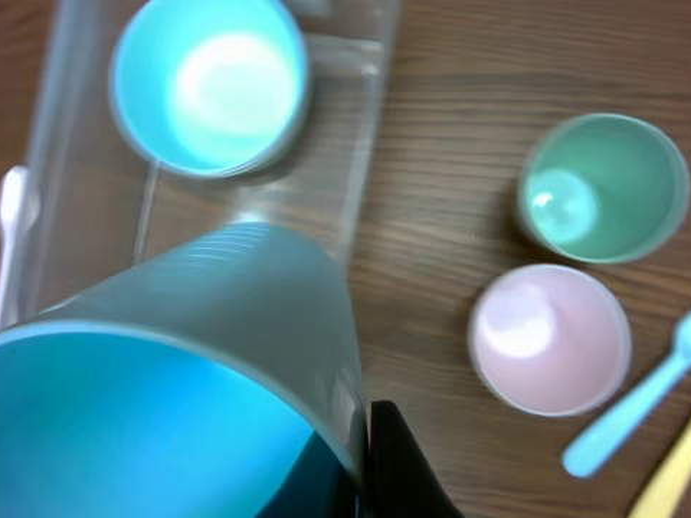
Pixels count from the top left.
1. Quick one: in the image, is the pink cup at (549, 321) down or up from the blue bowl at (209, 65)?
down
2. Is the pink cup at (549, 321) too big across to fit between gripper fingers set to 61 mm?
yes
3. Quick one: in the image, is the green cup at (606, 179) down or up from the pink cup at (549, 321)?
up
4. In the wrist camera image, does the blue bowl at (209, 65) need to be moved right or left to be at the pink cup at (549, 321)?
right
5. Seen in the photo, is the green cup at (606, 179) positioned left or right of the blue bowl at (209, 65)?
right
